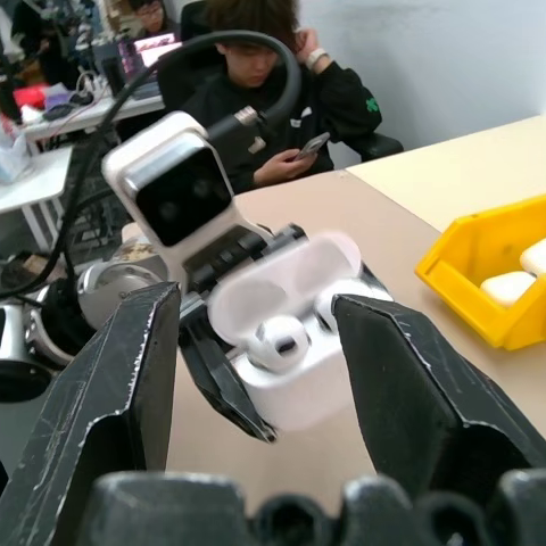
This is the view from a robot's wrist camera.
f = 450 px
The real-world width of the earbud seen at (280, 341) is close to 2.0 centimeters.
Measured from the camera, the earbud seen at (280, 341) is 13.2 centimeters away.
